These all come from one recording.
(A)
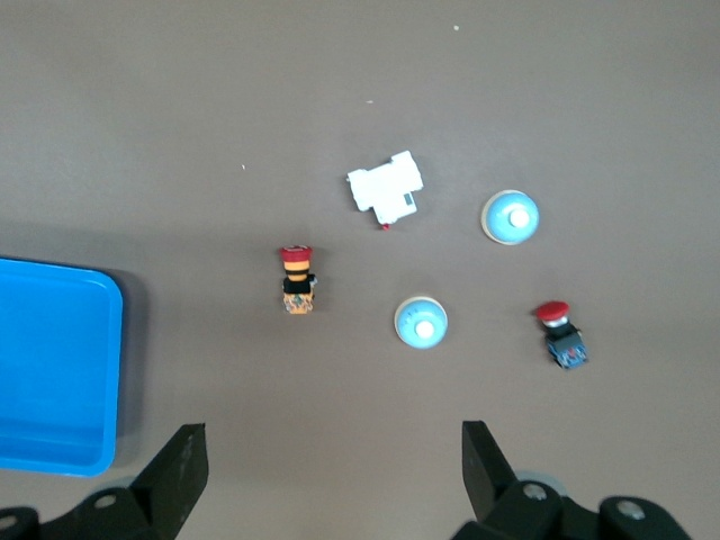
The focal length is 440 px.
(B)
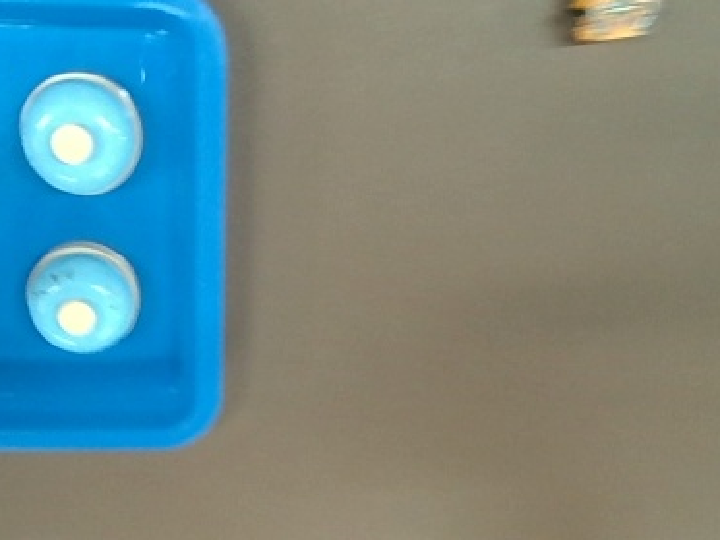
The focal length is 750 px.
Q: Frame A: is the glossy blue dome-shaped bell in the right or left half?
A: right
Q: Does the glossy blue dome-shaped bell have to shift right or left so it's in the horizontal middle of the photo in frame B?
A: right
